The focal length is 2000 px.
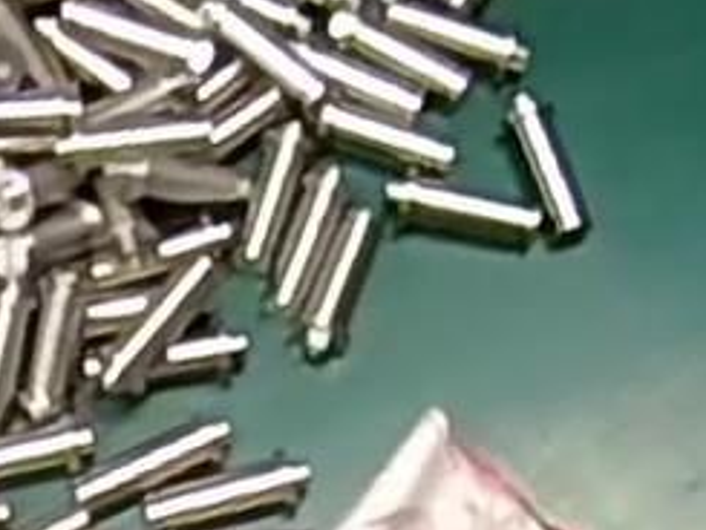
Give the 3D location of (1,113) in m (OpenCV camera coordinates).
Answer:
(-0.047, -0.020, 0.265)

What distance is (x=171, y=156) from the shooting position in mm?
264

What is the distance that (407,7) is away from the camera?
27.9cm

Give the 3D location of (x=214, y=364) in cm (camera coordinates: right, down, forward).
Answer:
(-1.8, 1.3, 25.9)

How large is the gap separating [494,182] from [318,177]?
2.6 centimetres

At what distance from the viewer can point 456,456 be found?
0.253 metres

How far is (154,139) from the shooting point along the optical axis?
263 mm

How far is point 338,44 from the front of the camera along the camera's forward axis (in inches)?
10.95

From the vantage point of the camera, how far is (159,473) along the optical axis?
253 millimetres

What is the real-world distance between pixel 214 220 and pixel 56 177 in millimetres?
22

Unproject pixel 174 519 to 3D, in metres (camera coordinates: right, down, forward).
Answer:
(-0.022, 0.032, 0.252)

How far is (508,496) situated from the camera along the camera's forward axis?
255 millimetres

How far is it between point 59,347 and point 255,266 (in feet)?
0.094

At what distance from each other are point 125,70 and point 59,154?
0.018 m

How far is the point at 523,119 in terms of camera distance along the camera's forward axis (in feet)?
0.901

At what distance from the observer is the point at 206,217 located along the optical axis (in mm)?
264
